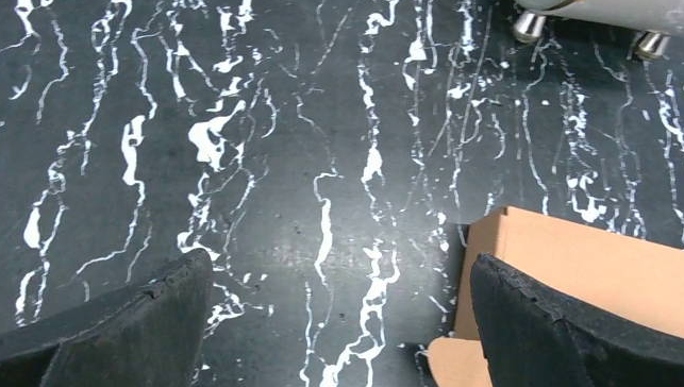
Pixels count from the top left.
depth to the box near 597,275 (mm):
313
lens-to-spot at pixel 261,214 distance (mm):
338
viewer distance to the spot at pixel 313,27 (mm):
381
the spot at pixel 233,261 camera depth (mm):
327
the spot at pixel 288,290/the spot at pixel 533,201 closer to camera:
spot at pixel 288,290
